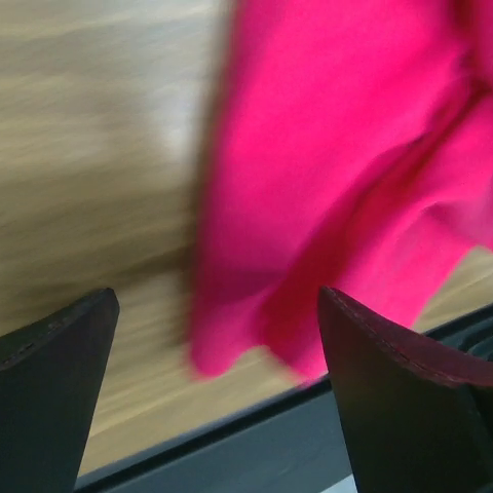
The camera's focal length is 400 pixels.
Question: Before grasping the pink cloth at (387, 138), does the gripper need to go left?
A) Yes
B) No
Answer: B

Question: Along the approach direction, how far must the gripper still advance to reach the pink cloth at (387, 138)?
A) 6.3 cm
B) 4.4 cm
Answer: A

